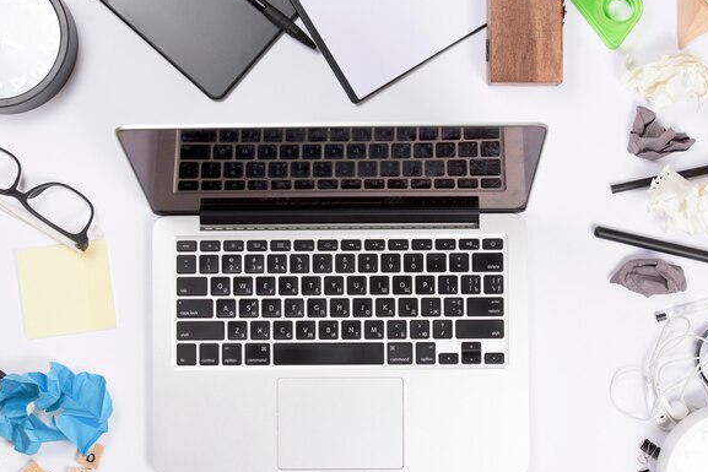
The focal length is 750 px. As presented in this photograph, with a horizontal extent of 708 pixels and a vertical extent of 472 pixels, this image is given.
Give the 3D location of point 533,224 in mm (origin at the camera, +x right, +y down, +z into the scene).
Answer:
(192, -12, 810)

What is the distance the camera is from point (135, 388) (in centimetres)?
81

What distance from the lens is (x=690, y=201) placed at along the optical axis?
2.50 ft

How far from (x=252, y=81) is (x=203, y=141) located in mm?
137

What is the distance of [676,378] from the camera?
811 millimetres

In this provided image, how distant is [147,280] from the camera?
81cm

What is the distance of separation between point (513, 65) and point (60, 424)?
60 centimetres

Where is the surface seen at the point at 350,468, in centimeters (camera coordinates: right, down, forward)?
(0, 25, 79)

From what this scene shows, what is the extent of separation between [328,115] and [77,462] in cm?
46

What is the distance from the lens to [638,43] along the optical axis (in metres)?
0.81

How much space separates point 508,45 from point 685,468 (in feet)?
1.50

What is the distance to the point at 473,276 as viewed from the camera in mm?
782

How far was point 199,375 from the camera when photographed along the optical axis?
2.57ft

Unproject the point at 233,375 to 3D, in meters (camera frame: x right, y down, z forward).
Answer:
(-0.13, 0.15, 0.79)

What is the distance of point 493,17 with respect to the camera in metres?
0.76

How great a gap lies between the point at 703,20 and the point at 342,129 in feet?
1.38

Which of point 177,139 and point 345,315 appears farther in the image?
point 345,315

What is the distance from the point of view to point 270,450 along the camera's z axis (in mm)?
794

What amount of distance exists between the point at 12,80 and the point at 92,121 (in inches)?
3.5

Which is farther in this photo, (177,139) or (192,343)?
(192,343)
